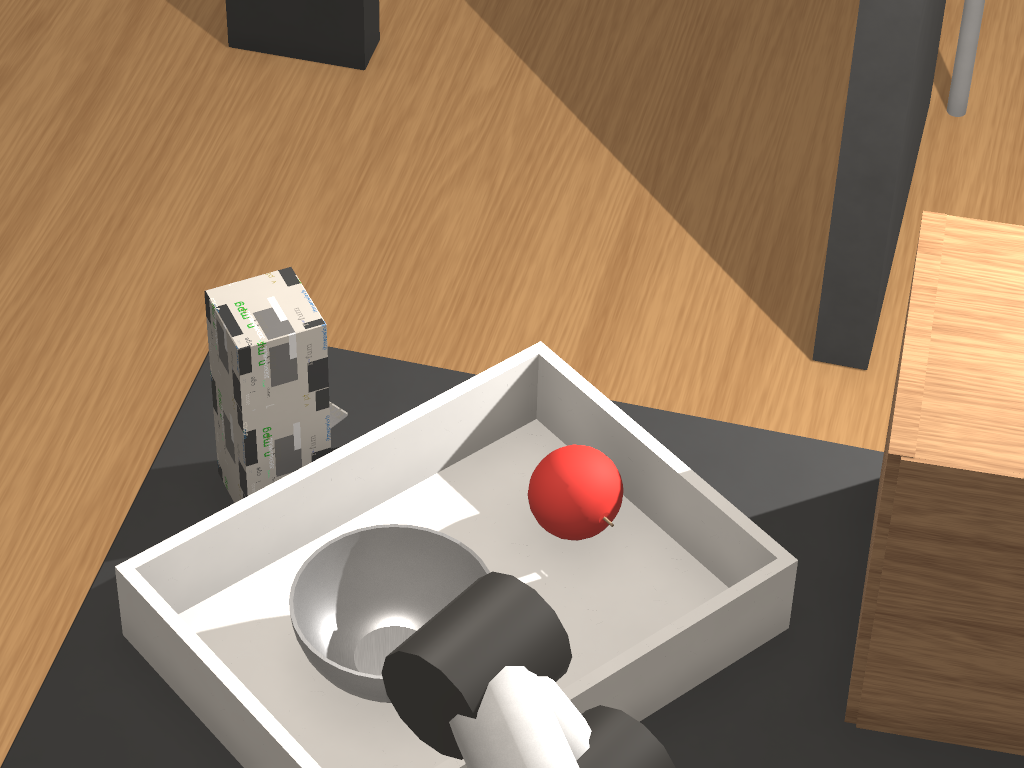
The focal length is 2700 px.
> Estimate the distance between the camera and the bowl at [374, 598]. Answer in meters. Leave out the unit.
2.03
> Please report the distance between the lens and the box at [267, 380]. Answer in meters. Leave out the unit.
2.00
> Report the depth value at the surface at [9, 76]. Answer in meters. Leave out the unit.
3.91
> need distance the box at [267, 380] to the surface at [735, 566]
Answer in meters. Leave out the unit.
0.38
